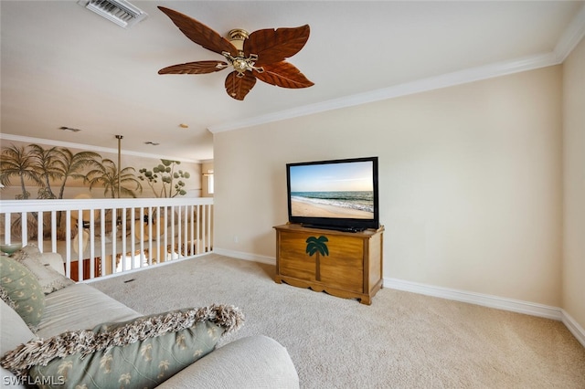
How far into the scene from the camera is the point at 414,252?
8.78 feet

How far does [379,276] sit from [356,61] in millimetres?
2287

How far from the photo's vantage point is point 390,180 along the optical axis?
2.80 m

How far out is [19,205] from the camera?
2496mm

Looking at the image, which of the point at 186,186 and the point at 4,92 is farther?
the point at 186,186

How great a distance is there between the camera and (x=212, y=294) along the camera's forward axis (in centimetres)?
261

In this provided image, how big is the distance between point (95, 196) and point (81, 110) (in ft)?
9.74

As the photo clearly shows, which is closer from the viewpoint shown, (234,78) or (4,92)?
(234,78)

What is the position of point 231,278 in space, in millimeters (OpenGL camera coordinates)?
(-796, -1095, -3104)

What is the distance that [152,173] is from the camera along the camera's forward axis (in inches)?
257

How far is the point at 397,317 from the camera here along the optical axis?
6.98ft

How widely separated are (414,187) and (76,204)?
13.2ft

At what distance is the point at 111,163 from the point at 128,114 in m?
3.02

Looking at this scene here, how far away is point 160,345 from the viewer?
0.66 metres

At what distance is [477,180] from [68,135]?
22.1 ft

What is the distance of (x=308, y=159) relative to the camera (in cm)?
338

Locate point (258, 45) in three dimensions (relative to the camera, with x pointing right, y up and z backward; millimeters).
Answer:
(-227, 989, -1568)

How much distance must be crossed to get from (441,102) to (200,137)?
14.3 ft

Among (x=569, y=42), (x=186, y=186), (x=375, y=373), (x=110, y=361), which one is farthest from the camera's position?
(x=186, y=186)

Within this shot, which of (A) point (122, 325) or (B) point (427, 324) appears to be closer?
(A) point (122, 325)

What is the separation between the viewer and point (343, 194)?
274 centimetres

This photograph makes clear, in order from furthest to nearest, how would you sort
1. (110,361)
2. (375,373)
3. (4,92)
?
1. (4,92)
2. (375,373)
3. (110,361)

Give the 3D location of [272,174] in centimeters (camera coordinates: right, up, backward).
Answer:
(-31, 31, -371)
